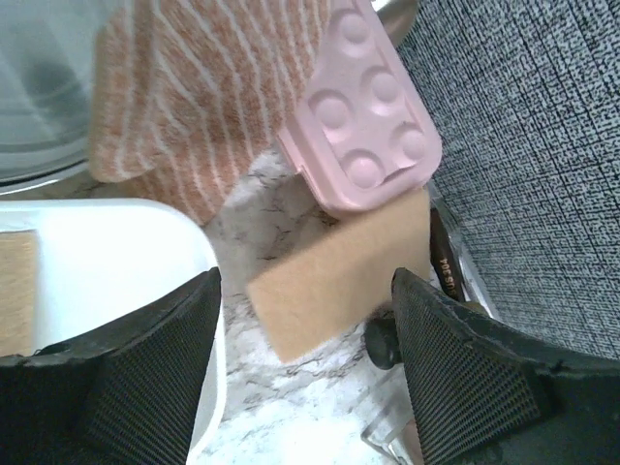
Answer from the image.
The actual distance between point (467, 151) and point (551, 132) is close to 84 millimetres.
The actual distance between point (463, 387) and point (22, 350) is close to 243 millimetres.
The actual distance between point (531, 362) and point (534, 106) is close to 292 millimetres.
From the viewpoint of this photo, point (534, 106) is 290 millimetres away.
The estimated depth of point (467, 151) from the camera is 365 millimetres.
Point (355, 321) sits 297 millimetres from the camera.
